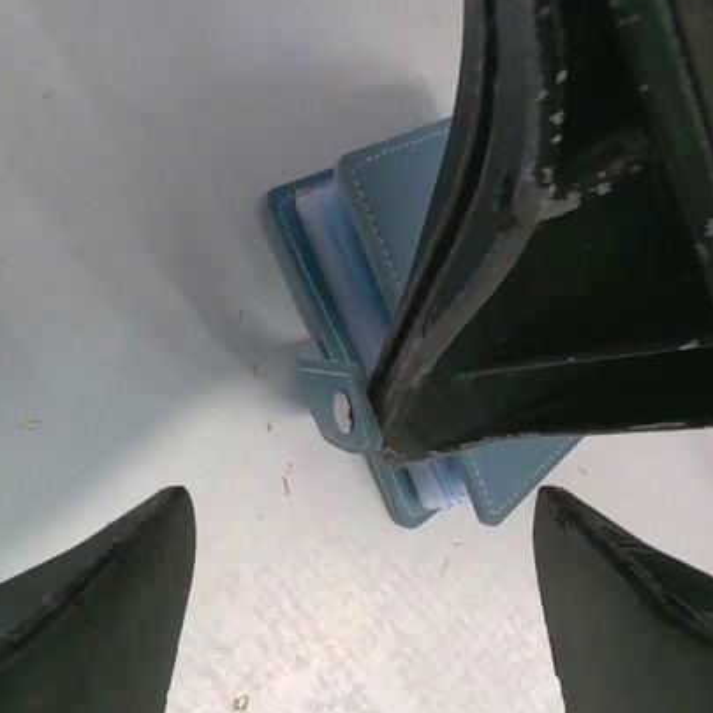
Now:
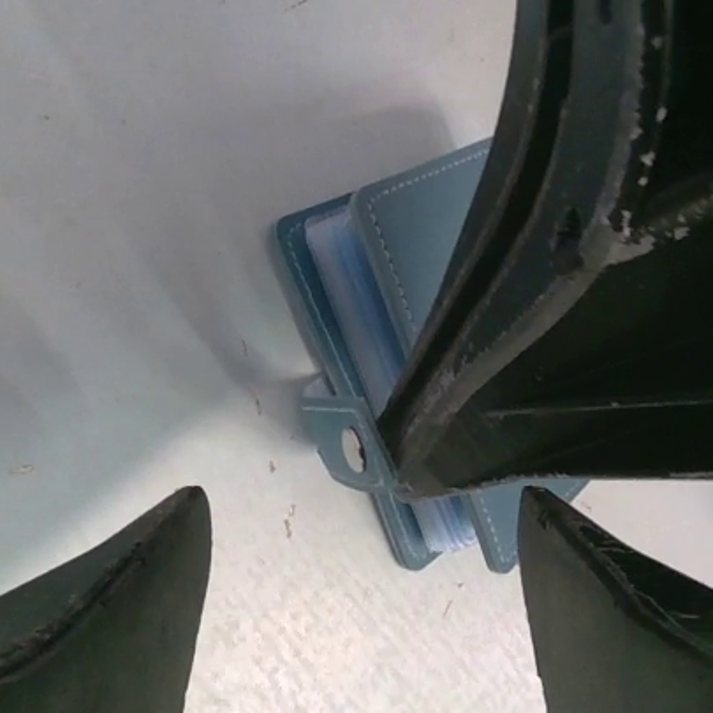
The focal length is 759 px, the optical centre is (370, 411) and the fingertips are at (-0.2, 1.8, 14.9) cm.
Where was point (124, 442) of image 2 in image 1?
[126, 407]
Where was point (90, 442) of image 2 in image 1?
[95, 405]
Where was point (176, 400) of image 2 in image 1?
[174, 366]
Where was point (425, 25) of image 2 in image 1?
[408, 7]
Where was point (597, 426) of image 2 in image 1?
[563, 385]
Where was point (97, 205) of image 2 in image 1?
[96, 178]
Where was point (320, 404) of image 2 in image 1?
[316, 366]
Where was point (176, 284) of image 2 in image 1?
[173, 253]
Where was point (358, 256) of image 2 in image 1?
[346, 224]
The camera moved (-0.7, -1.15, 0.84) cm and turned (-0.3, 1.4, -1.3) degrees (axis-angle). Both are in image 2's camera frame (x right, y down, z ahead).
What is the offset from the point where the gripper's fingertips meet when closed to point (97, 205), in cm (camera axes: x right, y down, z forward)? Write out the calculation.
Same point in image 1: (96, 178)
Lens distortion: small
Corrected for the turn = (96, 178) rotated by (0.3, -1.4, 1.3) degrees = (80, 165)
Shift in y = 165 - 205 = -40 px
Pixels from centre = 165 - 411 = -246 px
Depth = (focal length * move down - pixels from centre * move ahead) / shift = (759 * (-1.15) - (-246) * 0.84) / (-40) = (-872.85 - (-206.64)) / (-40) = -666.21 / (-40) = 16.7 cm
Right of the camera = (x - centre x) * depth / focal length = (97 - 370) * 16.7 / 759 = -6.0 cm
Down from the camera = (y - centre y) * depth / focal length = (205 - 411) * 16.7 / 759 = -4.5 cm
Offset = (right, down, depth) - fingertips = (-6.0, -4.5, 16.7) - (-0.2, 1.8, 14.9) = (-5.8, -6.3, 1.8) cm
Between the fingers? no
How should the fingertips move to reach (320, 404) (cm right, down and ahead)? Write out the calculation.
Same point in image 1: (316, 366)
Lens distortion: small
Corrected for the turn = (316, 366) rotated by (0.3, -1.4, 1.3) degrees = (298, 360)
Shift in y = 360 - 404 = -44 px
Pixels from centre = 360 - 411 = -51 px
Depth = (focal length * move down - pixels from centre * move ahead) / shift = (759 * (-1.15) - (-51) * 0.84) / (-44) = (-872.85 - (-42.84)) / (-44) = -830.01 / (-44) = 18.9 cm
Right of the camera = (x - centre x) * depth / focal length = (320 - 370) * 18.9 / 759 = -1.2 cm
Down from the camera = (y - centre y) * depth / focal length = (404 - 411) * 18.9 / 759 = -0.2 cm
Offset = (right, down, depth) - fingertips = (-1.2, -0.2, 18.9) - (-0.2, 1.8, 14.9) = (-1.0, -2.0, 4.0) cm
Between the fingers? no
